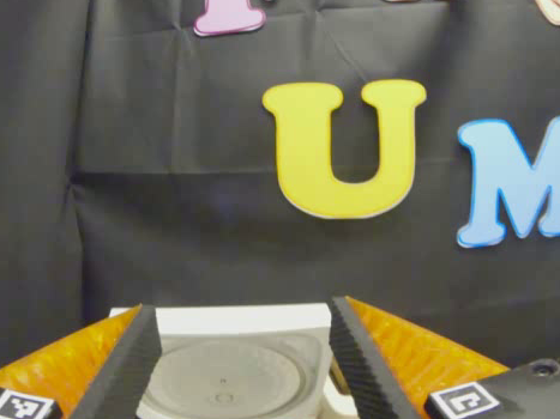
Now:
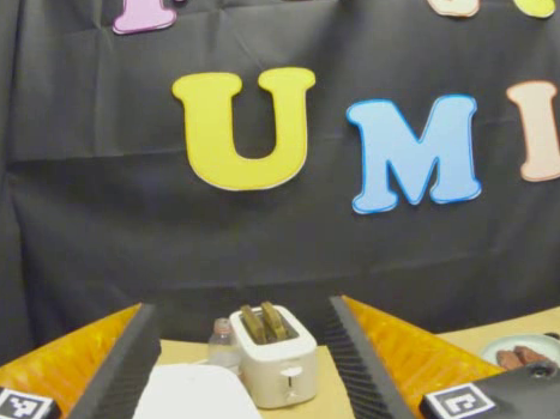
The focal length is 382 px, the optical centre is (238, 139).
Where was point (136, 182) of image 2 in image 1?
[214, 203]
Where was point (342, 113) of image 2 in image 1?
[453, 133]
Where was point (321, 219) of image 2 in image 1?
[422, 252]
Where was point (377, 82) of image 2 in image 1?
[490, 98]
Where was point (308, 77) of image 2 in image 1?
[418, 91]
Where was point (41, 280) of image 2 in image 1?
[102, 305]
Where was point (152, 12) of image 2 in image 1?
[239, 12]
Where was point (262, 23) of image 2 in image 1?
[362, 28]
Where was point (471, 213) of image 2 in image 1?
out of view
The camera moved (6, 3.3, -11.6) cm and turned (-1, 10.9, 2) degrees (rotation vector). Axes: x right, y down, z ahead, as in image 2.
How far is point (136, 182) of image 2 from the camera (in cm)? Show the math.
In image 1: (214, 203)
Lens distortion: too large to triangulate
Depth by eye ≈ 97.7 cm
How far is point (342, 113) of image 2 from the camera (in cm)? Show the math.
In image 1: (453, 133)
Lens distortion: too large to triangulate
Depth by eye ≈ 94.0 cm
